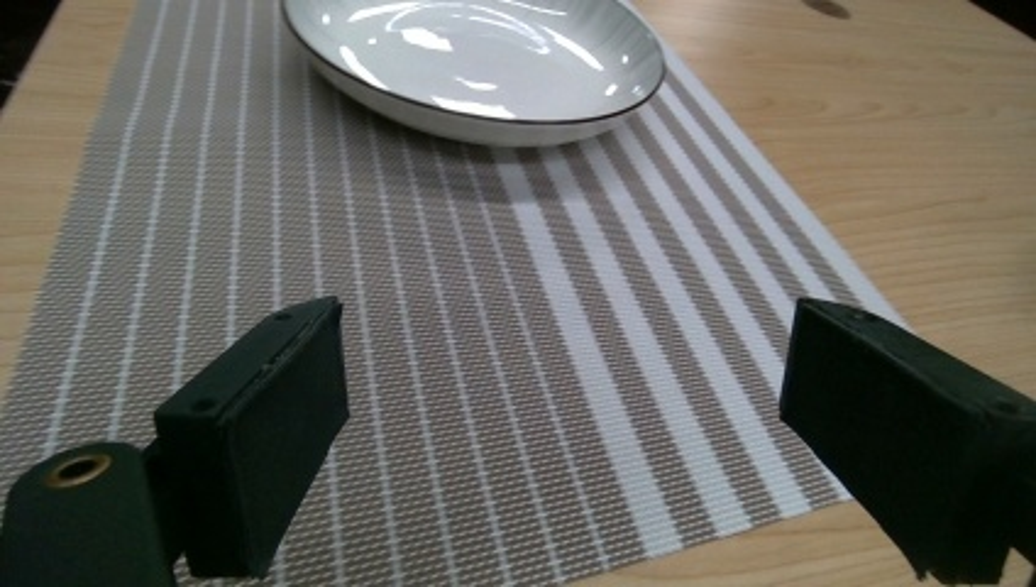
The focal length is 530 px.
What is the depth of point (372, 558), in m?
0.126
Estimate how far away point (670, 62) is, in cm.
33.5
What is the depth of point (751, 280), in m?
0.217
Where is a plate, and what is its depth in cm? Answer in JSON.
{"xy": [494, 72], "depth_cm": 28.1}
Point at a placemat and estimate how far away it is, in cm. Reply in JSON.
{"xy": [570, 280], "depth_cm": 19.7}
